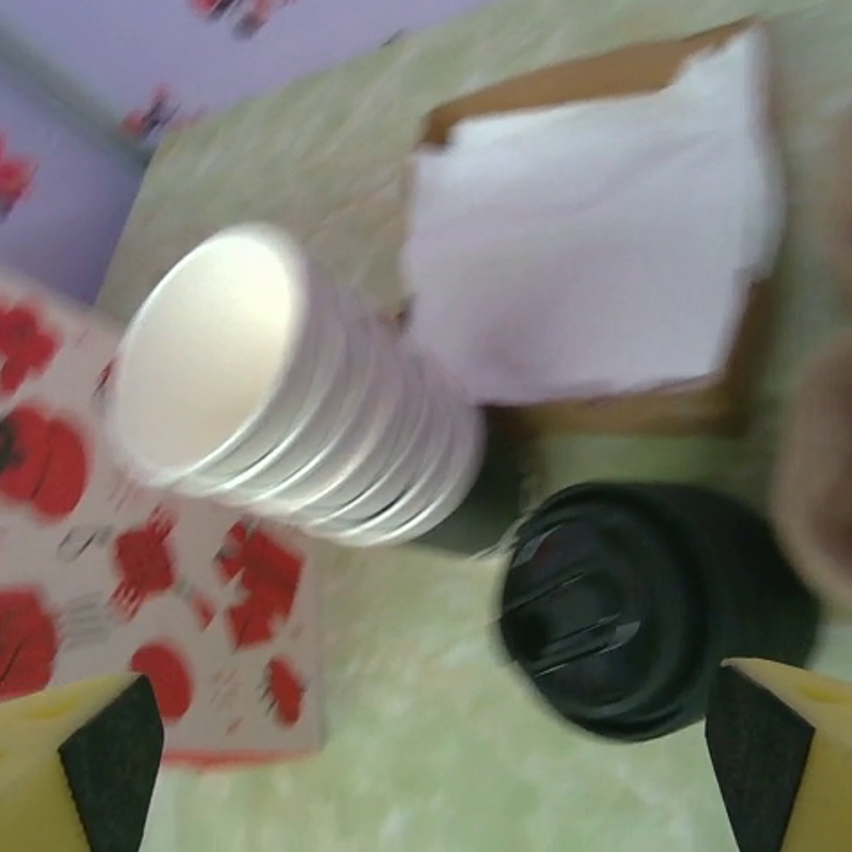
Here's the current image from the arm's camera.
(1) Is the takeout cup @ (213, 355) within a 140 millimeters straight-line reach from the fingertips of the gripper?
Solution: Nope
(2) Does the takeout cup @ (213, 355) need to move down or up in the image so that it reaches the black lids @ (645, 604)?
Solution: down
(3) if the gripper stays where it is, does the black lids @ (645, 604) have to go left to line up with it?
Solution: Yep
